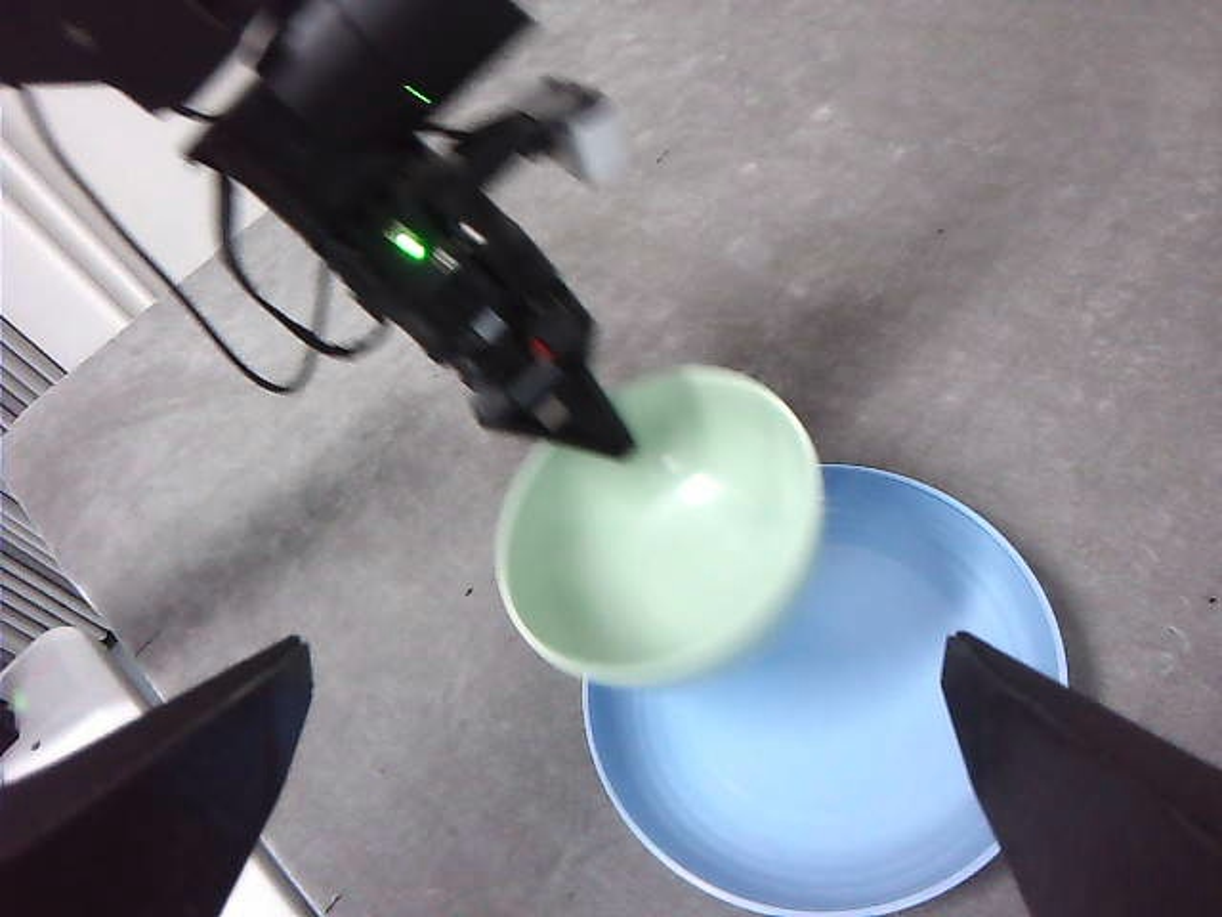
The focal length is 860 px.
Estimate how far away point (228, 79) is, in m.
0.30
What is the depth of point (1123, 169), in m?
0.50
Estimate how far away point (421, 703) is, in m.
0.44
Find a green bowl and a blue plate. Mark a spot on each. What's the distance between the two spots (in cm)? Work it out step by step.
Green bowl: at (646, 564), depth ≈ 37.9 cm
Blue plate: at (795, 782), depth ≈ 35.6 cm
Difference in the image plane ≈ 10.6 cm
Depth difference = 37.9 − 35.6 = 2.3 cm
Distance = √(difference in the image plane² + depth difference²) = √(10.6² + 2.3²) = 10.8 cm
